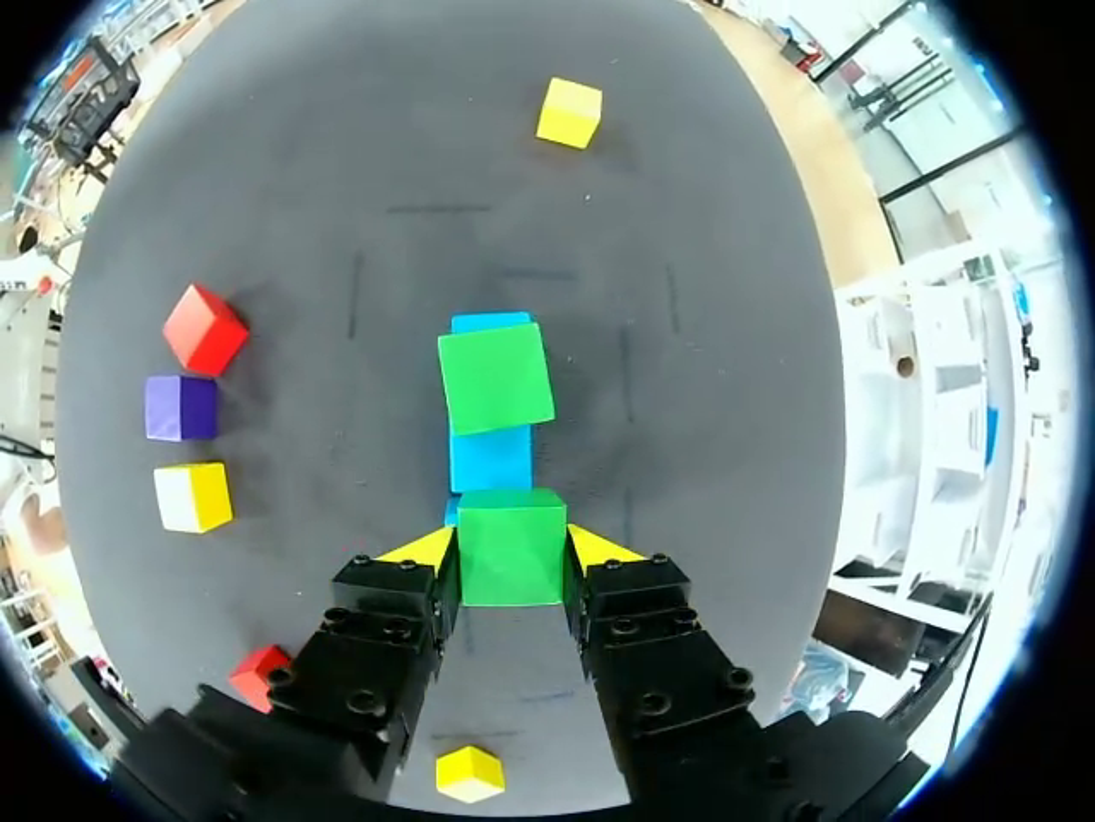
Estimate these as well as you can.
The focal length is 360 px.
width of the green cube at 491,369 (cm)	3
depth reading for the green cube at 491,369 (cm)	10
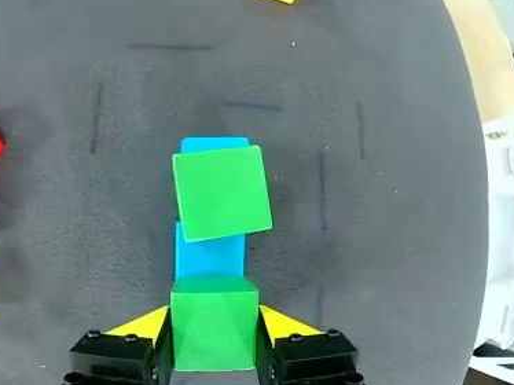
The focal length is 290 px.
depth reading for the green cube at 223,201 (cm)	9
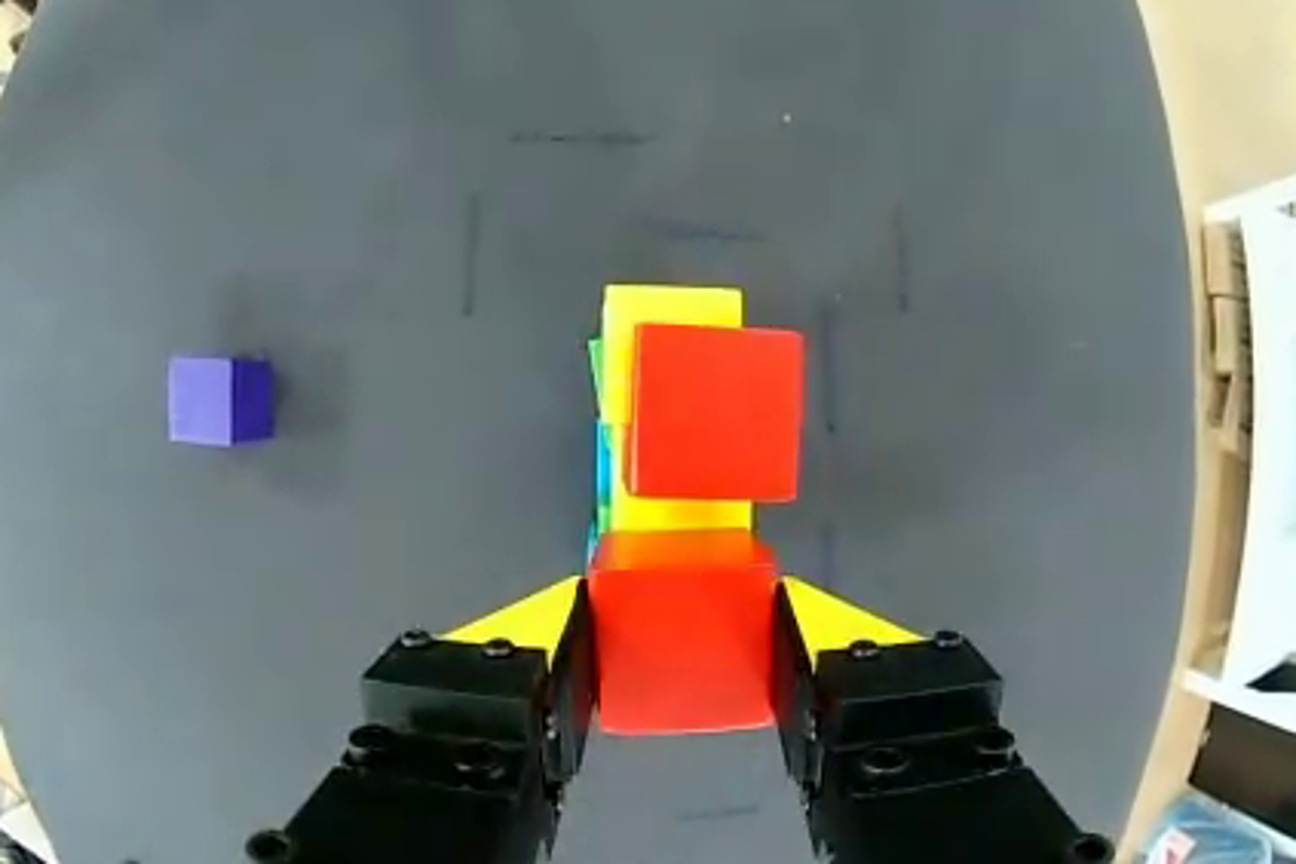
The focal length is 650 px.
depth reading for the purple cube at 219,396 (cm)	17
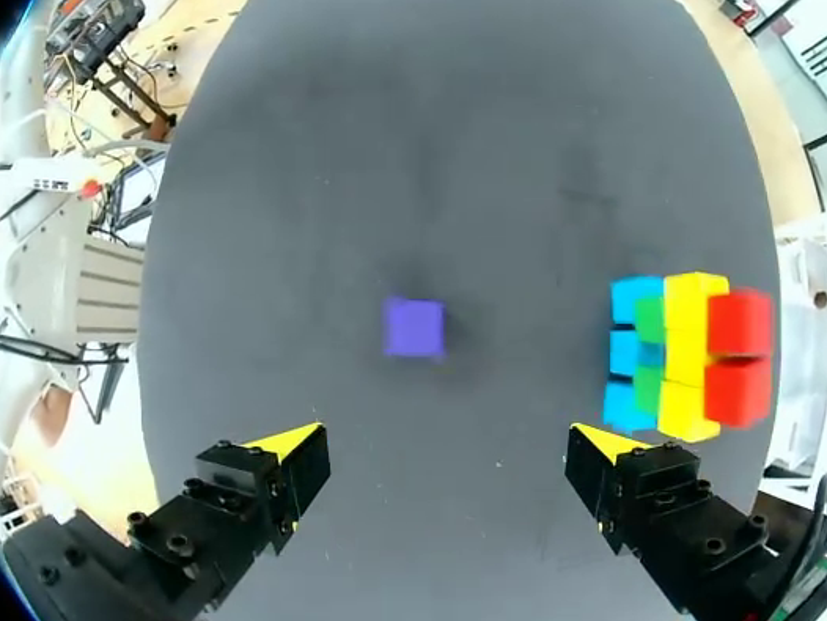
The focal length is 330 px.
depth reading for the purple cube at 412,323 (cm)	18
